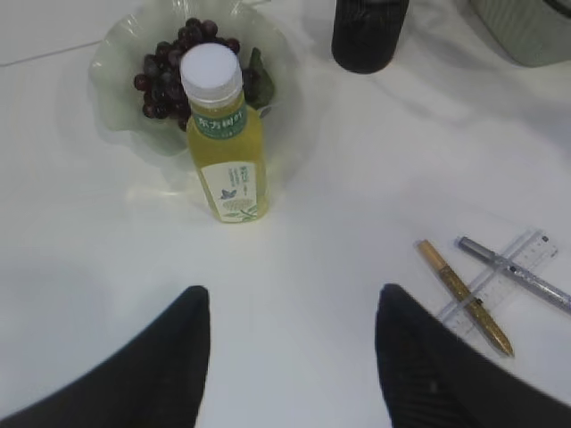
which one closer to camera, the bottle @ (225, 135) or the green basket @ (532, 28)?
bottle
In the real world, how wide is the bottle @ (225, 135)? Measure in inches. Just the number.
2.3
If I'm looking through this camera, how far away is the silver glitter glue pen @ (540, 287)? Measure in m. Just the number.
0.425
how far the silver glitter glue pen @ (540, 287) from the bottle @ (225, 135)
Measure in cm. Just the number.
33.3
